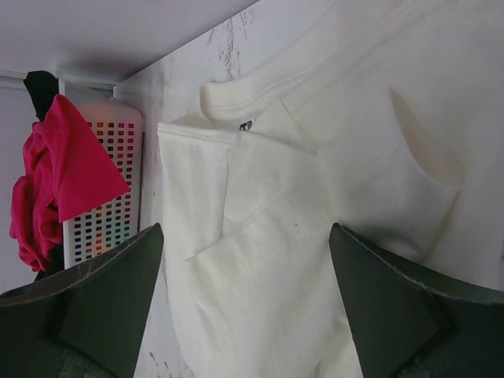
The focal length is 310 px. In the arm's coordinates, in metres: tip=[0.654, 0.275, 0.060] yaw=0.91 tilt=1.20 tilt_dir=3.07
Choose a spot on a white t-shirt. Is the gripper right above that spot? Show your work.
White t-shirt: pixel (373, 135)
Going straight down, the gripper lands at: (308, 227)
Offset right in the image ≈ 0.044 m
Offset up in the image ≈ 0.044 m
Image right, in the arm's axes = (cos(yaw), sin(yaw)) = (cos(0.91), sin(0.91)) = (0.614, 0.790)
Image up, in the arm's axes = (-sin(yaw), cos(yaw)) = (-0.790, 0.614)
Move = offset right × image right + offset up × image up = 0.044 × (0.614, 0.790) + 0.044 × (-0.790, 0.614) = (-0.008, 0.062) m
New position = tip + move = (0.654, 0.275) + (-0.008, 0.062) = (0.646, 0.337) m
Length of the move = √((-0.008)² + 0.062²) = 0.063 m
Lined up (within 0.02 m)? 0.063 ≥ 0.02, so no
